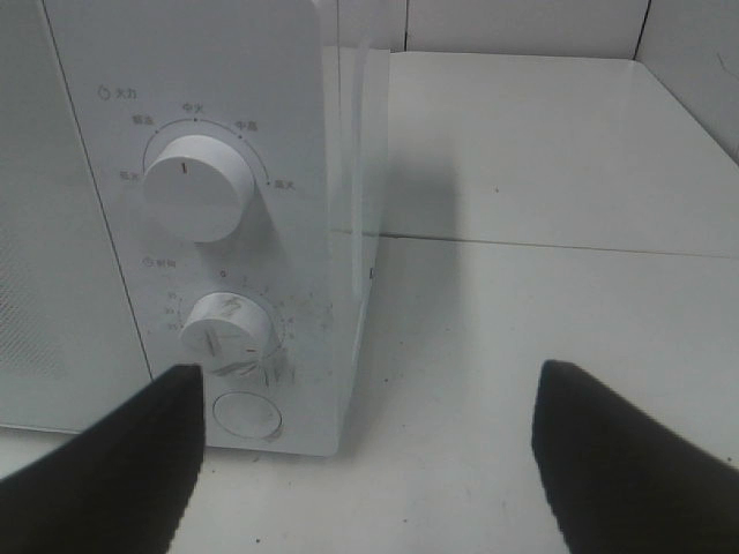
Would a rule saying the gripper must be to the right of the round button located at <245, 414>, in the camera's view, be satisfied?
yes
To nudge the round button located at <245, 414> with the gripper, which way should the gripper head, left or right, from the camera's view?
left
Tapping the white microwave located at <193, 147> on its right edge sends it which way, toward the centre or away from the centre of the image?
away from the centre
